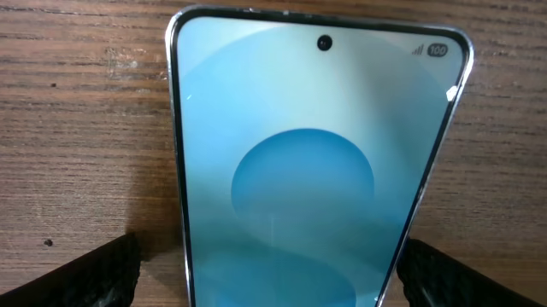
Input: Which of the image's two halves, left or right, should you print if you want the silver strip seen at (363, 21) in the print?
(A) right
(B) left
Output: A
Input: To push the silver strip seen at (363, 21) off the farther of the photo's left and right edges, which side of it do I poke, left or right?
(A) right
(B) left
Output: A
